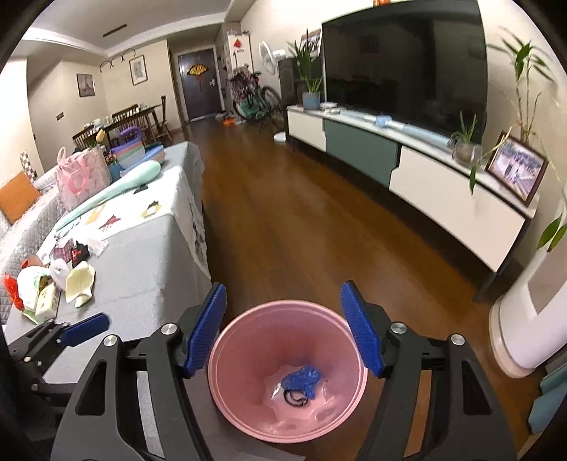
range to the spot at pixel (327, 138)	48.2 in
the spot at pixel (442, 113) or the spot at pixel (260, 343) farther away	the spot at pixel (442, 113)
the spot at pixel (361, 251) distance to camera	33.1 in
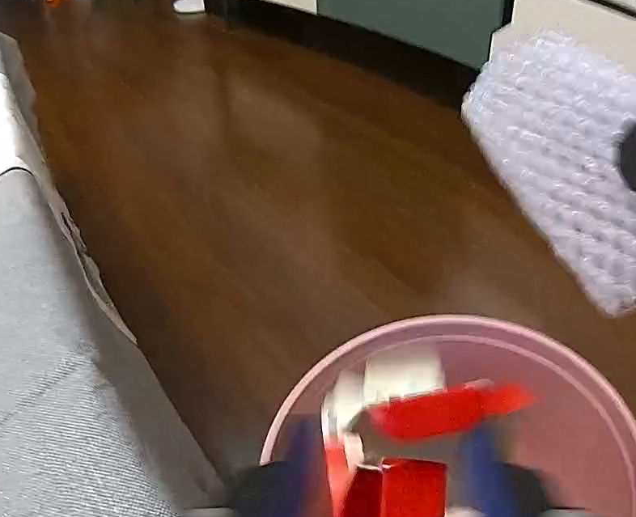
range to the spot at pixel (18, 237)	9.5 in
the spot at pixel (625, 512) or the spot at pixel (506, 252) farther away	the spot at pixel (506, 252)
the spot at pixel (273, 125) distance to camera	45.2 in
